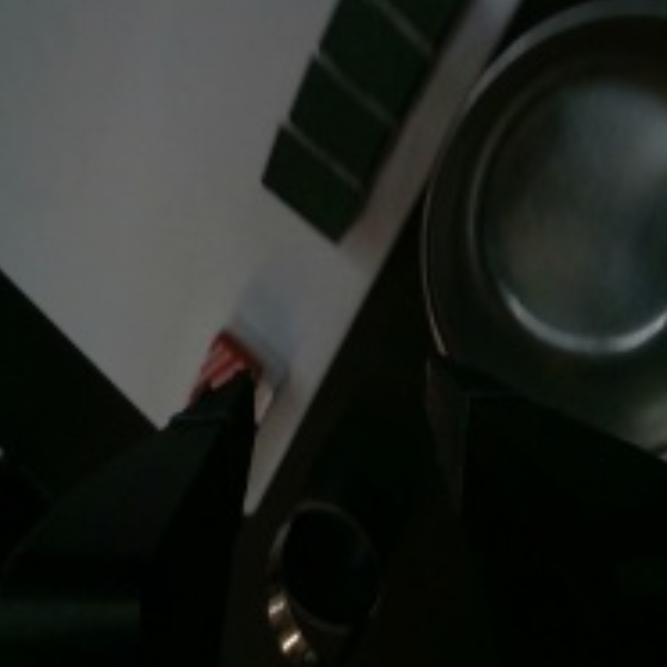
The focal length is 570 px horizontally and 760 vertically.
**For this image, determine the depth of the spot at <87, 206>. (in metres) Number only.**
0.304

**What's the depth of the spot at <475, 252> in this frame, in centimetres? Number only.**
23.5

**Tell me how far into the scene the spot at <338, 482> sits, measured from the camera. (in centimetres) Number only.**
29.3

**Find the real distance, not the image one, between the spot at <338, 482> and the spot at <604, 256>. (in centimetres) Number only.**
14.8

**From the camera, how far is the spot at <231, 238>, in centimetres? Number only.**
28.1

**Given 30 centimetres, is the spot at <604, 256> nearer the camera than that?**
Yes

